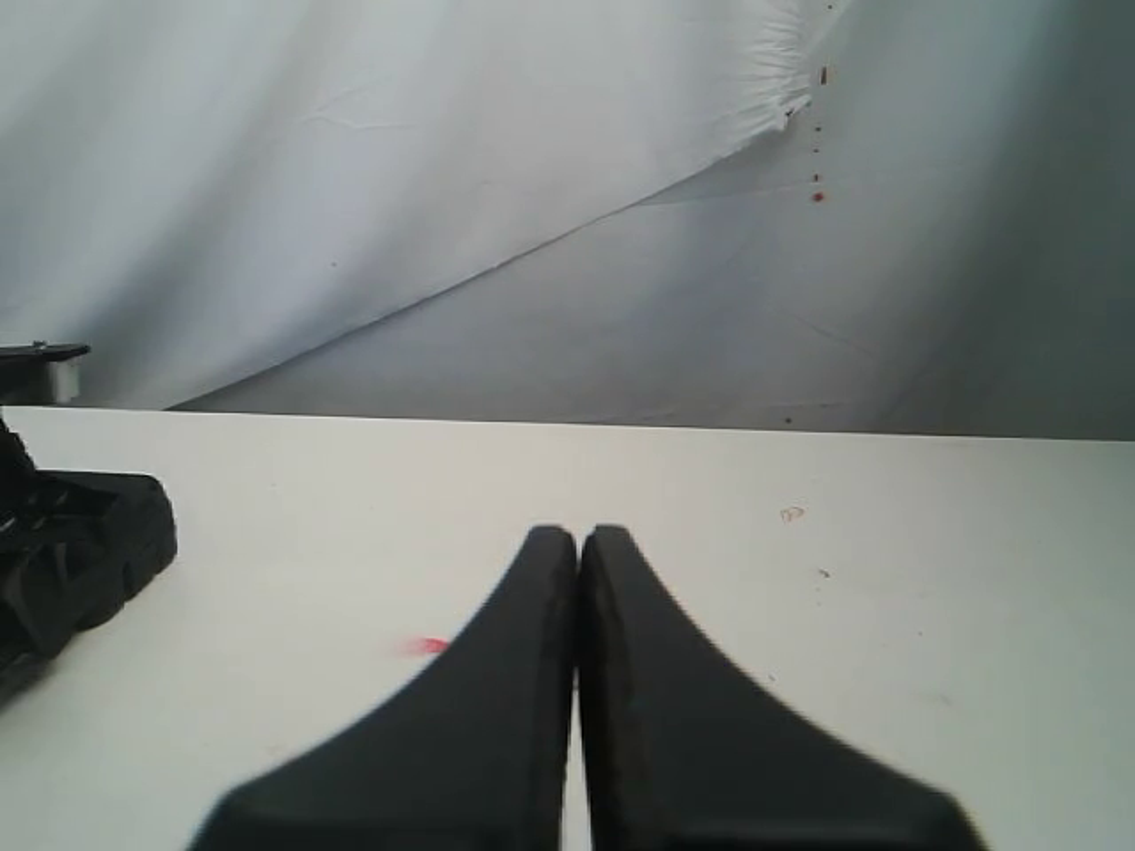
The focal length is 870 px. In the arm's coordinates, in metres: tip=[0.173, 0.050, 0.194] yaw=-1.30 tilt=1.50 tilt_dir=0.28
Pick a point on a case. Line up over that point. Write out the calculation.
Case: at (80, 541)
Where the gripper would land: below the picture
Offset right in the picture ≈ -0.257 m
Offset up in the picture ≈ 0.290 m
Picture right, in the arm's axes = (cos(yaw), sin(yaw)) = (cos(-1.30), sin(-1.30)) = (0.267, -0.964)
Picture up, in the arm's axes = (-sin(yaw), cos(yaw)) = (0.964, 0.267)
Move = offset right × picture right + offset up × picture up = -0.257 × (0.267, -0.964) + 0.290 × (0.964, 0.267) = (0.211, 0.325) m
Target = tip + move = (0.173, 0.050) + (0.211, 0.325) = (0.384, 0.375) m
Length of the move = √(0.211² + 0.325²) = 0.387 m
Lined up before moving (within 0.02 m)? 0.387 ≥ 0.02, so no
